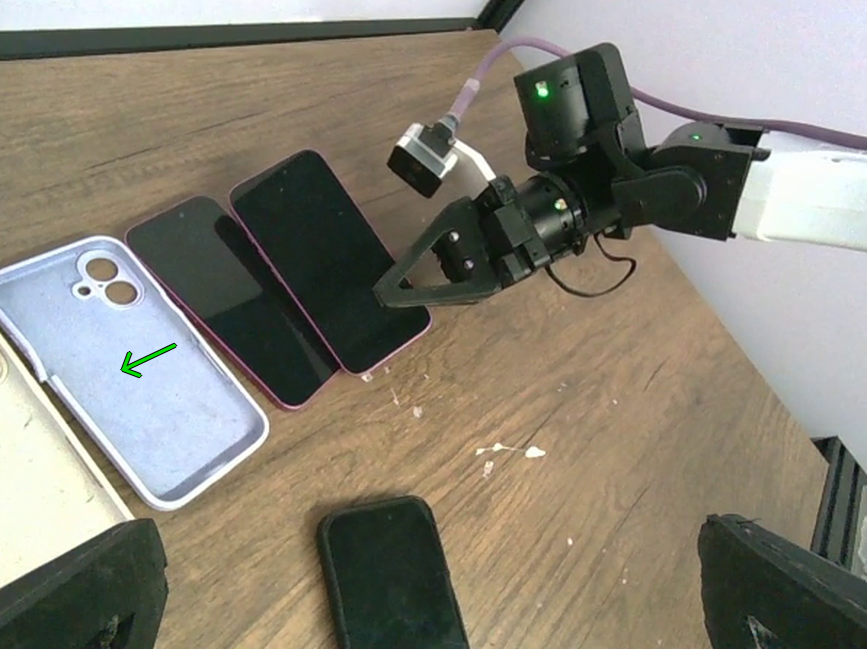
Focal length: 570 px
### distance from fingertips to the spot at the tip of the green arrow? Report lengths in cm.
I'd put it at 26.5 cm.

